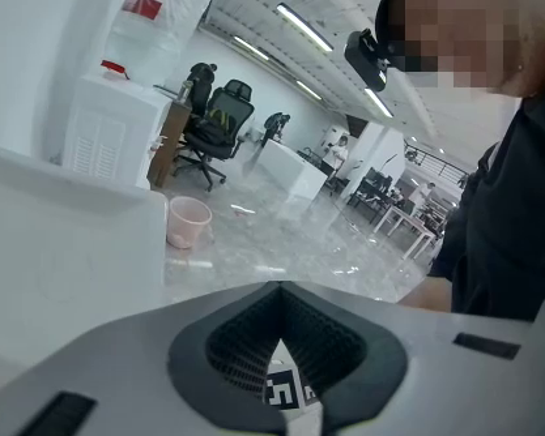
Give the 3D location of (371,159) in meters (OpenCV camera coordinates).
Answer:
(2.632, -1.487, 4.680)

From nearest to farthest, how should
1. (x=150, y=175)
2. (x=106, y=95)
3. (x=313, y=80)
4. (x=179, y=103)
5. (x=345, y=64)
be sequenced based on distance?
1. (x=106, y=95)
2. (x=179, y=103)
3. (x=150, y=175)
4. (x=345, y=64)
5. (x=313, y=80)

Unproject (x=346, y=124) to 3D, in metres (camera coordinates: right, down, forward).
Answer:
(2.184, -2.688, 5.080)

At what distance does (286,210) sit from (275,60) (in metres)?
4.498

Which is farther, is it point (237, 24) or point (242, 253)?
point (237, 24)

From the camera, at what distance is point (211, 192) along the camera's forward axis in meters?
2.005

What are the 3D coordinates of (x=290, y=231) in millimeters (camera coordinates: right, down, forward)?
(212, 163, 2295)

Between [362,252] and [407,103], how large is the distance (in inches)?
140.34

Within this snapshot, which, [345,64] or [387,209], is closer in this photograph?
[345,64]

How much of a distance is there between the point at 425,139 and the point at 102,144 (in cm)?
567.4

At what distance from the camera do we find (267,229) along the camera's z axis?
2060mm

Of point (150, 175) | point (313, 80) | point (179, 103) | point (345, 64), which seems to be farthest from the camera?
point (313, 80)

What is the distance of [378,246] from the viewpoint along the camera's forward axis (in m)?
3.420

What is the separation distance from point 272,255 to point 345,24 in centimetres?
354.3

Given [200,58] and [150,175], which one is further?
[200,58]

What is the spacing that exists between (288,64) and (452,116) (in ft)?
14.105

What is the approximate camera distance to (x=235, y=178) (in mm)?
2708

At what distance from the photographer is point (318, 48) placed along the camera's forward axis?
3.401 meters

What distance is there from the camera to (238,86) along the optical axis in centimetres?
202.8

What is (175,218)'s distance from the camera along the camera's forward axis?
106.5 cm

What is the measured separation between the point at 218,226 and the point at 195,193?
0.452 metres

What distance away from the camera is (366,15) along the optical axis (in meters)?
1.643

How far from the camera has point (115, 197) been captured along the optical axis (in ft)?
0.680
